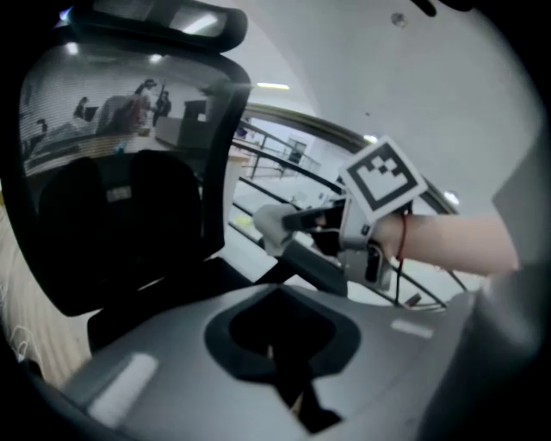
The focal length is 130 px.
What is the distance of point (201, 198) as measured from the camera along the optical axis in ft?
0.91

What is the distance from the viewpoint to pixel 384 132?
2.72m

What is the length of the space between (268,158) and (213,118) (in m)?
0.41

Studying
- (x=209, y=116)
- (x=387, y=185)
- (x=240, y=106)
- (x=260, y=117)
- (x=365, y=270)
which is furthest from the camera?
(x=260, y=117)

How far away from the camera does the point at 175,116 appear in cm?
17.3

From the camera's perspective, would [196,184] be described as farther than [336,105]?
No

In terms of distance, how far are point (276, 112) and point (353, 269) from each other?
0.67 meters

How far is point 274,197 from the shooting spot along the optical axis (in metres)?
0.67

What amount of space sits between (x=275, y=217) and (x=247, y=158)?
0.40 m

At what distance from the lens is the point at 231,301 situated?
0.07m

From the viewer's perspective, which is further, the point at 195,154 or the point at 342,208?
the point at 195,154

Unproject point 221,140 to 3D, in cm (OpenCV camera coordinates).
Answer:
(-12.6, -18.5, 25.9)

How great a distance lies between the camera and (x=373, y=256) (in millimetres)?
132

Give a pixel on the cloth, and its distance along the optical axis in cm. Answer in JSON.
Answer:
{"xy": [269, 225], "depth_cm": 21.8}

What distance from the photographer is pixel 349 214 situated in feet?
0.39

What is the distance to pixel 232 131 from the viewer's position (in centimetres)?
26.7

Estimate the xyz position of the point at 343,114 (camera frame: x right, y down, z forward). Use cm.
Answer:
(210.0, -333.7, 314.2)

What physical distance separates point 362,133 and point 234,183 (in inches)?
199.69
